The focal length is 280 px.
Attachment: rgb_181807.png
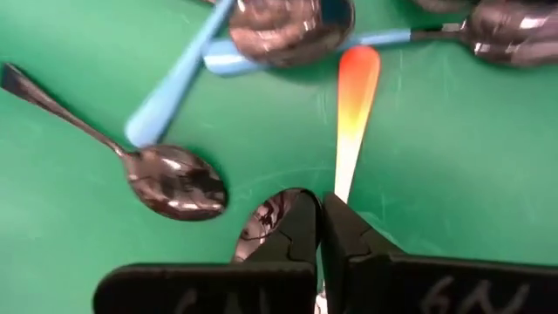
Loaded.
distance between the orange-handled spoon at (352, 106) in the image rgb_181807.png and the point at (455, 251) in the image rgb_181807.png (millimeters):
84
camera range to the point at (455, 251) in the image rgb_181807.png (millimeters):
132
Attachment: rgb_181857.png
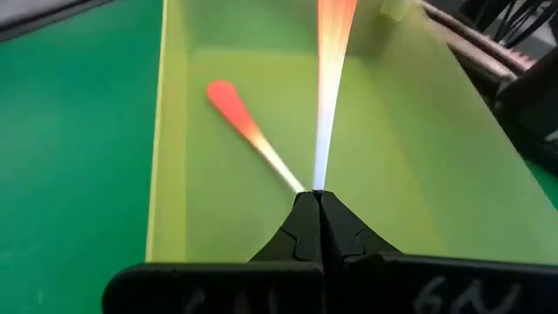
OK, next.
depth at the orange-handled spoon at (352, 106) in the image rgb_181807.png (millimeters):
139
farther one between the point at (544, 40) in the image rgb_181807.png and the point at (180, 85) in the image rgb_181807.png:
point at (180, 85) in the image rgb_181807.png
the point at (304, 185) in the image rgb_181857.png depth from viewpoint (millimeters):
188
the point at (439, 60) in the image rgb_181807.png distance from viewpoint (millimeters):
130
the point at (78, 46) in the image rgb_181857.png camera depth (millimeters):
223
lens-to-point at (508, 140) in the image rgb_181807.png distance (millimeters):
125
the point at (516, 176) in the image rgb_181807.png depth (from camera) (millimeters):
125
